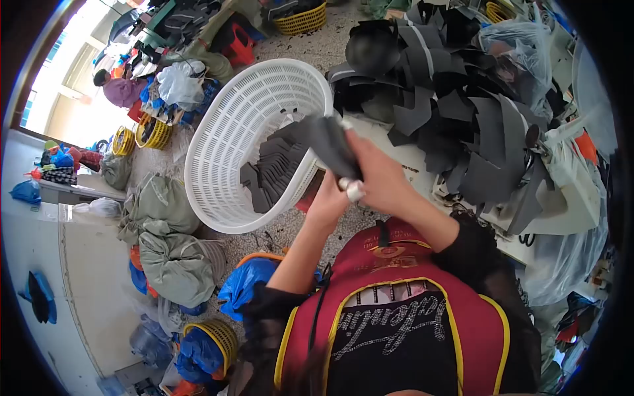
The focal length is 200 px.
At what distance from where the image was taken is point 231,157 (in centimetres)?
79.4

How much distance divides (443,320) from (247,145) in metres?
0.88

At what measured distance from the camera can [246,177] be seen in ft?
2.62

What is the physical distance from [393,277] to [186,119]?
2.23 metres

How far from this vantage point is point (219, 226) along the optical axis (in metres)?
0.56

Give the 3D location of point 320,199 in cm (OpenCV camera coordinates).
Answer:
(1.0, 0.1, 29.5)

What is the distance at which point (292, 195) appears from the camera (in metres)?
0.51

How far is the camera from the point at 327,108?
0.50 metres

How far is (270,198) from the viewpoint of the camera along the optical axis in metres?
0.78

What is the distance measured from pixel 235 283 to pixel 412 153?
37.36 inches

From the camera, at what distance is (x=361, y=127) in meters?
0.59

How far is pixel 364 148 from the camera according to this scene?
264mm

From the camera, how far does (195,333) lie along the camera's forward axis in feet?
3.64

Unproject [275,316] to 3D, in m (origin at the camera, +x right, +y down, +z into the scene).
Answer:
(-0.066, 0.206, 0.308)

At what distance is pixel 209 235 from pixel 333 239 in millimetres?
952

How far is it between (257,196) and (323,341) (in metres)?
0.67

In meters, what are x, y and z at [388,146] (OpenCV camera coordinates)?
(0.229, -0.161, 0.576)
